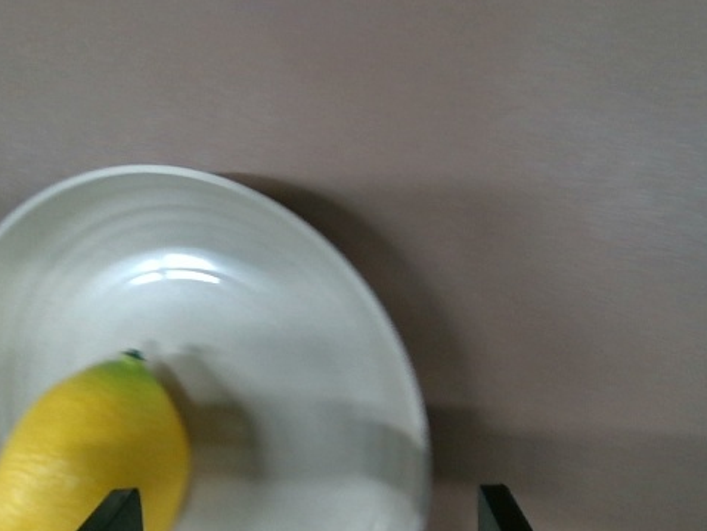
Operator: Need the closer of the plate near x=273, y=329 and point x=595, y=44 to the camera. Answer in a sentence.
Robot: Weighing the plate near x=273, y=329 against point x=595, y=44 for camera distance, the nearer is point x=595, y=44.
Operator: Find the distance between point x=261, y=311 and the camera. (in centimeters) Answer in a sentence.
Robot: Relative to the camera, point x=261, y=311 sits at a depth of 20.7 cm.
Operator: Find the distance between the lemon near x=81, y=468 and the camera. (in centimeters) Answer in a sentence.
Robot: The photo places the lemon near x=81, y=468 at a depth of 17.8 cm.
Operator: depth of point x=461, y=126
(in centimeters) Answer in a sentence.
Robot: From the viewpoint of this photo, point x=461, y=126 is 19.1 cm away.
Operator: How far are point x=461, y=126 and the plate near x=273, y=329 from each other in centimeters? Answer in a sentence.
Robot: Between point x=461, y=126 and the plate near x=273, y=329, the distance is 9.6 cm.
